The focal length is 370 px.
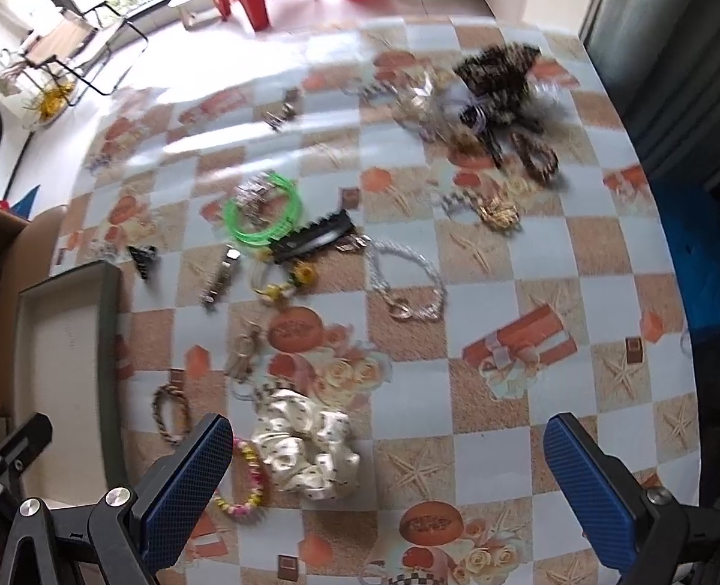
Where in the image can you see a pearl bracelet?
(409, 287)

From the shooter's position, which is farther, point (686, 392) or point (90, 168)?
point (90, 168)

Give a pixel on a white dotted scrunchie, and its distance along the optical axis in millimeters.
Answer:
(307, 443), 278 millimeters

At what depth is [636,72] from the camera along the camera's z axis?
0.33 metres

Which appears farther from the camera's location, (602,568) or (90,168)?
(90,168)

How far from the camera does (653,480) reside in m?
0.23

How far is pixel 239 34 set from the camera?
1354 millimetres

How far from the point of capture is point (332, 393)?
30.3cm

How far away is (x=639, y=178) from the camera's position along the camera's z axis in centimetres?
32.0

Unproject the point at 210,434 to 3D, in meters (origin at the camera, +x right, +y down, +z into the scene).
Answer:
(-0.046, 0.042, 0.101)

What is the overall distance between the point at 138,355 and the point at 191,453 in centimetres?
31.4

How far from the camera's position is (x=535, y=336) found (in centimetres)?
29.2

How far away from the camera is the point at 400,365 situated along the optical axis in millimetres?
302

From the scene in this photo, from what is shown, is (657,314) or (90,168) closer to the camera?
(657,314)

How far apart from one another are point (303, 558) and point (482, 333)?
0.26m

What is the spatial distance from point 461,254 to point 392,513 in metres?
0.23

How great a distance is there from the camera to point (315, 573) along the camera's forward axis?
25.3cm

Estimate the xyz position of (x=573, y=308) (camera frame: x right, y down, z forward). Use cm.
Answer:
(19.2, 1.3, 29.3)

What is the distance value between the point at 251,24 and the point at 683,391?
6.156 feet
